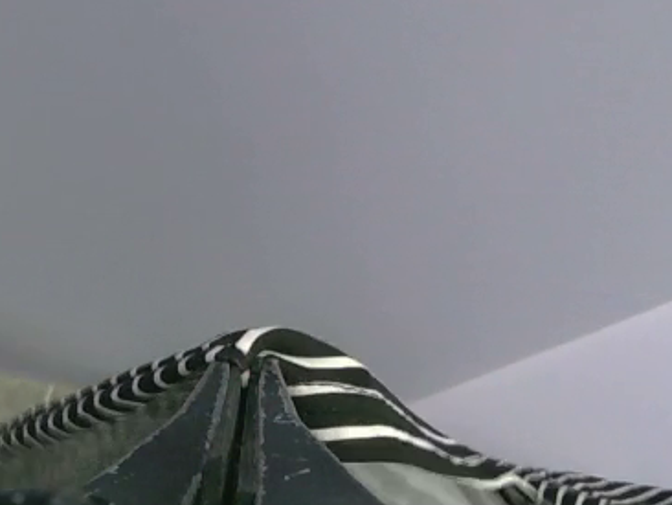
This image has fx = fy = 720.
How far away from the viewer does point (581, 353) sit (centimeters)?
roughly 93.6 centimeters
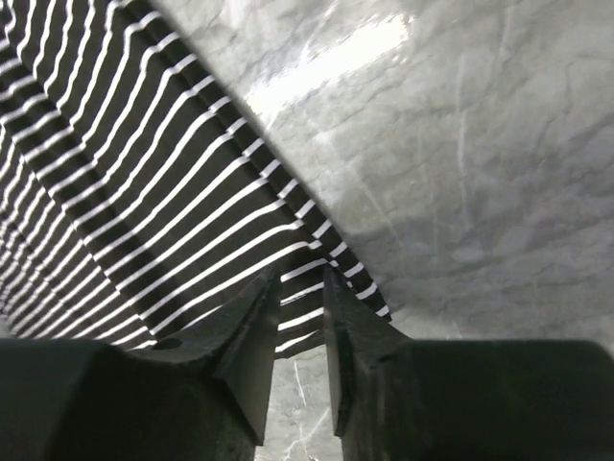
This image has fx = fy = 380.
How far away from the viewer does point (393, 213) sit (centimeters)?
roughly 12.6 centimeters
